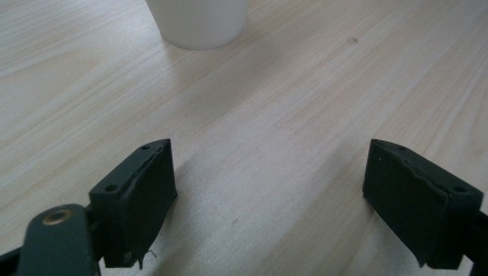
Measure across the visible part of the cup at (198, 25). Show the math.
Physical size ≈ 4.9 cm
Endpoints: (158, 25), (243, 25)
Apparent size = 243 - 158 = 85 px
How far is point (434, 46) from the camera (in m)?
0.146
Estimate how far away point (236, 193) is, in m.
0.106
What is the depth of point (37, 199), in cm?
10.7
